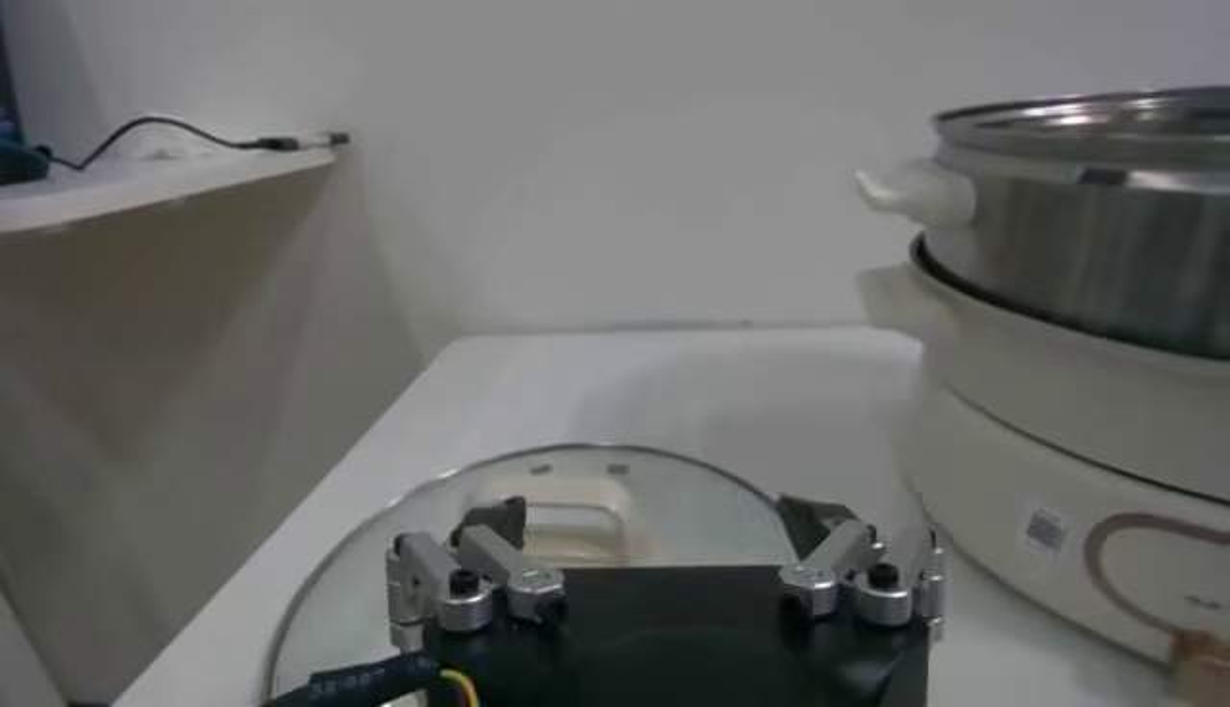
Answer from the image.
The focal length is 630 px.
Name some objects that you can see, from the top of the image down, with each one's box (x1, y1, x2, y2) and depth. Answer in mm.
- stainless steel steamer pot: [857, 86, 1230, 359]; 225 mm
- glass pot lid: [932, 86, 1230, 171]; 222 mm
- white shelf: [0, 148, 334, 234]; 385 mm
- white electric cooker: [859, 246, 1230, 661]; 259 mm
- white electric cooker: [117, 329, 1165, 707]; 498 mm
- glass pot lid: [265, 444, 796, 695]; 301 mm

